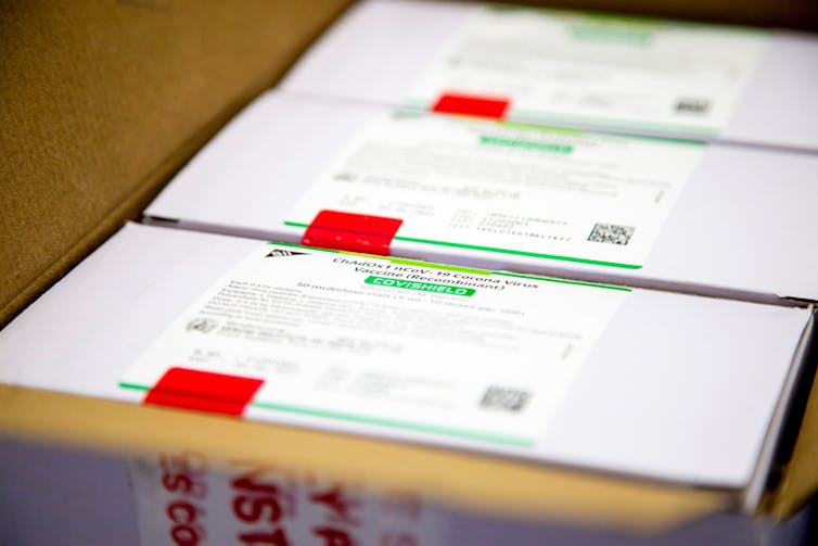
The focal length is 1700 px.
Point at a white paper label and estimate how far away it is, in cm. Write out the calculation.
Pixel: (390, 343)
Edges: (164, 334), (585, 356)
Apparent span = √((585 - 164)² + (356 - 334)²) = 422 px
Real span ≈ 12.9 cm
Depth = focal length · real span / apparent span = 1700 · 12.9 / 422 = 52.0 cm
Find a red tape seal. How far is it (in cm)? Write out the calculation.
Pixel: (203, 391)
Edges: (150, 390), (255, 393)
Apparent span = √((255 - 150)² + (393 - 390)²) = 105 px
Real span ≈ 3.1 cm
Depth = focal length · real span / apparent span = 1700 · 3.1 / 105 = 50.2 cm
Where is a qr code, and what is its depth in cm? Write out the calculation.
Pixel: (611, 233)
Edges: (588, 236), (633, 233)
Apparent span = √((633 - 588)² + (236 - 233)²) = 45 px
Real span ≈ 1.5 cm
Depth = focal length · real span / apparent span = 1700 · 1.5 / 45 = 56.7 cm
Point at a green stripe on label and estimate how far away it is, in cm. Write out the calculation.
Pixel: (493, 248)
Edges: (284, 221), (639, 267)
Apparent span = √((639 - 284)² + (267 - 221)²) = 358 px
Real span ≈ 12.1 cm
Depth = focal length · real span / apparent span = 1700 · 12.1 / 358 = 57.5 cm
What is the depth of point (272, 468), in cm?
47.6
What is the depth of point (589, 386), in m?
0.497
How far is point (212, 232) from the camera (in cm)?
60.4
